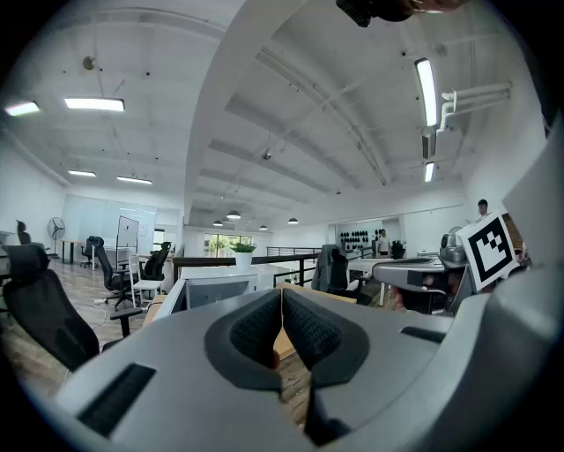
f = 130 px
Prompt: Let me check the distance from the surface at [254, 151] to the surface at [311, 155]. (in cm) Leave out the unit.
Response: 166.8

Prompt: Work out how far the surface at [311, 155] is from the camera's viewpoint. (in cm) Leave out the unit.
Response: 347.9

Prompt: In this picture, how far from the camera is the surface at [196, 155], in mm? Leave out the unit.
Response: 1390

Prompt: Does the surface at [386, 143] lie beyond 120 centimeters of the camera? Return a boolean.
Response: True

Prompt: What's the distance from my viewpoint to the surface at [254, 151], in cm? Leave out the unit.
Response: 360.3

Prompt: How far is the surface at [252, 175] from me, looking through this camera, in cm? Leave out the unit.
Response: 472.8

